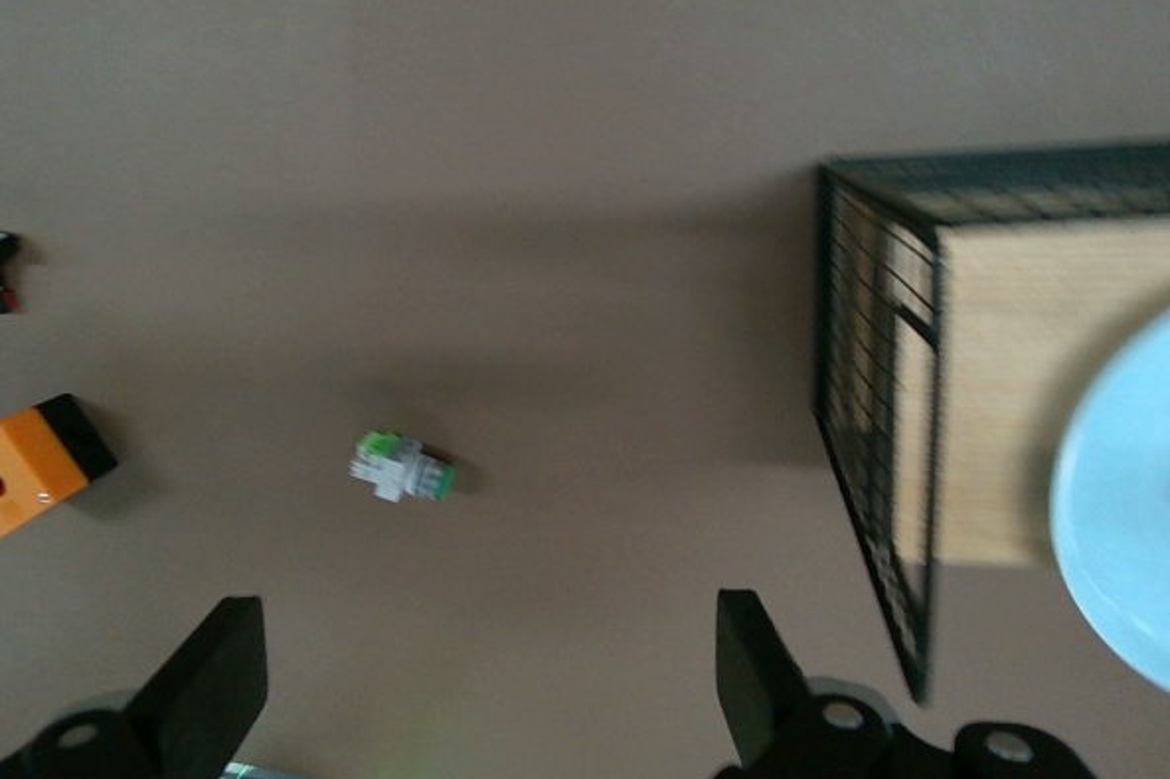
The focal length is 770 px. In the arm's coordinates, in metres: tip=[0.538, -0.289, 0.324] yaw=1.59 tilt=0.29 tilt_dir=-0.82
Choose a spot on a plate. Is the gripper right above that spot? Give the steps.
Plate: at (1111, 485)
Going straight down, the gripper lands at: (643, 273)
Gap right in the picture ≈ 0.198 m
Gap up in the picture ≈ -0.042 m
Picture right, in the arm's axes = (cos(yaw), sin(yaw)) = (cos(1.59), sin(1.59)) = (-0.019, 1.000)
Picture up, in the arm's axes = (-sin(yaw), cos(yaw)) = (-1.000, -0.019)
Move = gap right · picture right + gap up · picture up = 0.198 · (-0.019, 1.000) + (-0.042) · (-1.000, -0.019) = (0.038, 0.199) m
Goal = tip + move = (0.538, -0.289) + (0.038, 0.199) = (0.576, -0.090) m
Length of the move = √(0.038² + 0.199²) = 0.203 m
Lined up (within 0.02 m)? 0.203 ≥ 0.02, so no
